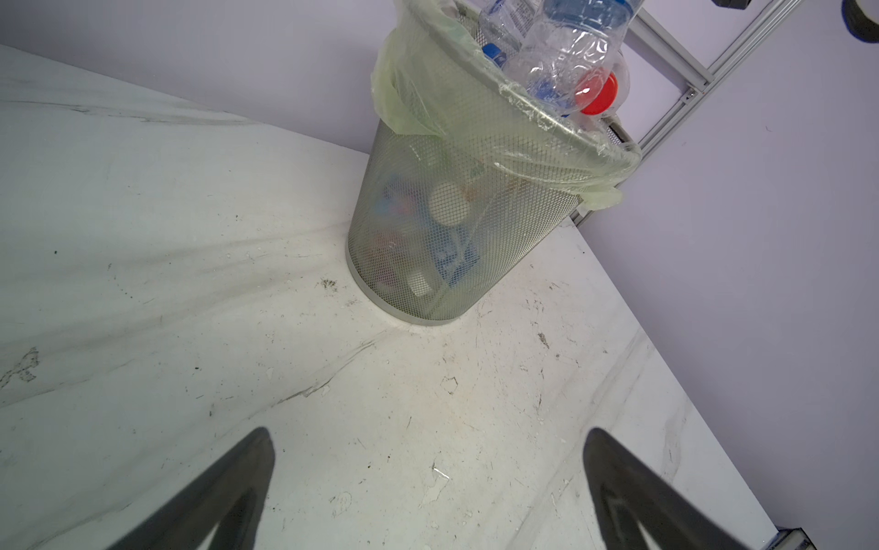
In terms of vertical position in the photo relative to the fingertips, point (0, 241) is further up.
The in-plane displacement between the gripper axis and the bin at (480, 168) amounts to 3.9 cm right and 4.4 cm up.
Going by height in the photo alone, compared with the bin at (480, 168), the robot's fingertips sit lower.
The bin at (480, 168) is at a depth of 25.1 cm.
